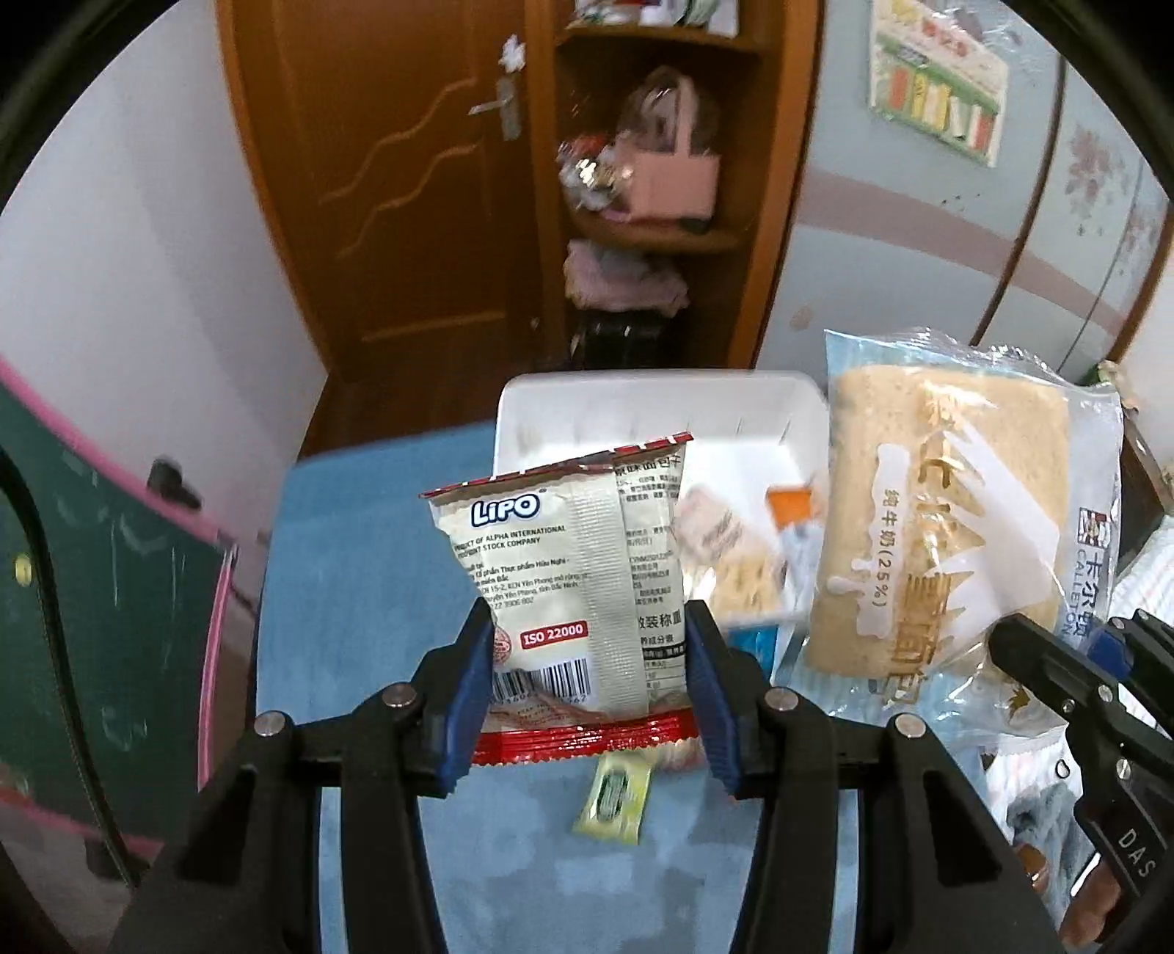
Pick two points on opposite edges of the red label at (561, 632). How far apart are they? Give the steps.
Real span ≈ 1.7 cm
Edge pixels: (520, 641), (587, 627)
Apparent span = √((587 - 520)² + (641 - 627)²) = 68 px
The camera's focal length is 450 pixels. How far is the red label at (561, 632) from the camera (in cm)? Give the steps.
Distance = focal length · real span / apparent span = 450 · 1.7 / 68 = 11.2 cm
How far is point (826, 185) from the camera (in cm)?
57.2
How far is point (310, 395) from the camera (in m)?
1.358
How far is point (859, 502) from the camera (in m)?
0.127
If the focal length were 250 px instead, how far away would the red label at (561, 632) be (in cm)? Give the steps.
Distance = focal length · real span / apparent span = 250 · 1.7 / 68 = 6.2 cm
